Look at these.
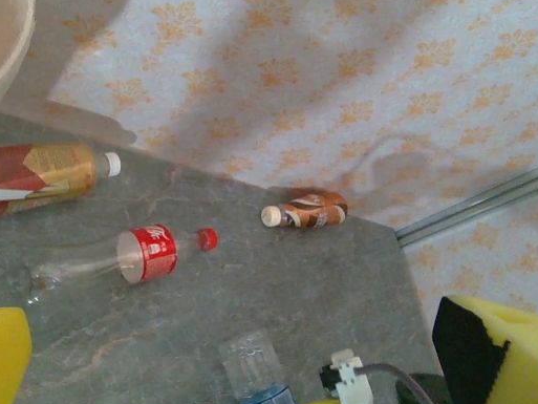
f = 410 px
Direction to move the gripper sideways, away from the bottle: right.
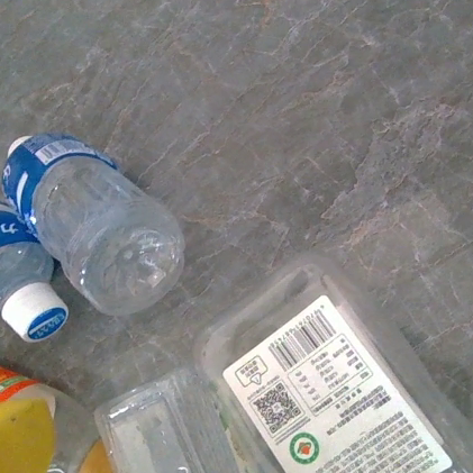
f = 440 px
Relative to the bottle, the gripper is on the right.
